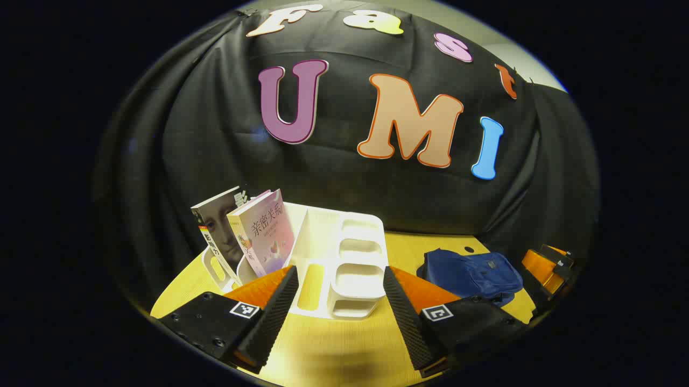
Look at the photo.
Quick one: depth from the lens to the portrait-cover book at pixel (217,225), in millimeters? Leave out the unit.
255
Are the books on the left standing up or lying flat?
The books are standing up, with a slight lean.
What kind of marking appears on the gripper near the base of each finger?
Each side of the gripper bears a small square marker with a black-and-white pattern.
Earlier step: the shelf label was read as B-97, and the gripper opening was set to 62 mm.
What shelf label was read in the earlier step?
The shelf label was read as B-97.
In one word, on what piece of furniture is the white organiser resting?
Table
